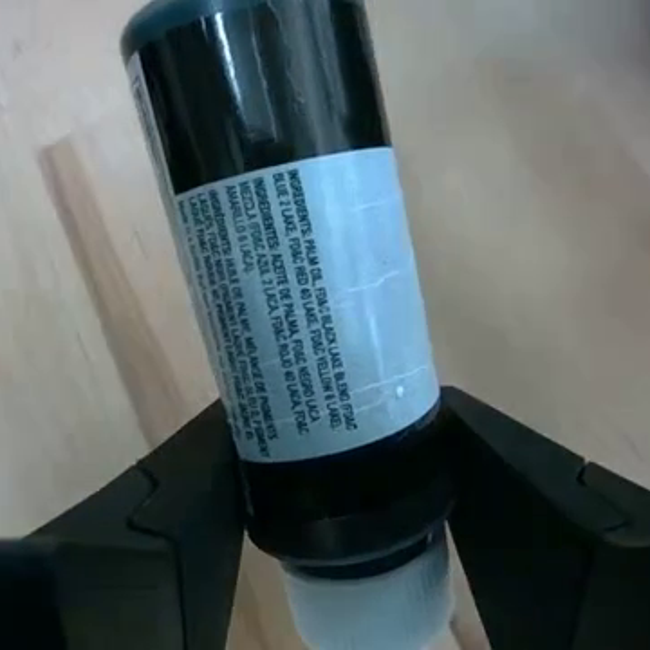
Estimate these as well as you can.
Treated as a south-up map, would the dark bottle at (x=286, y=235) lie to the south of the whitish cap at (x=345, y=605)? yes
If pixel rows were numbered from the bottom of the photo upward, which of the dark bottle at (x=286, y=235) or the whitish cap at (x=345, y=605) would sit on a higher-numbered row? the dark bottle
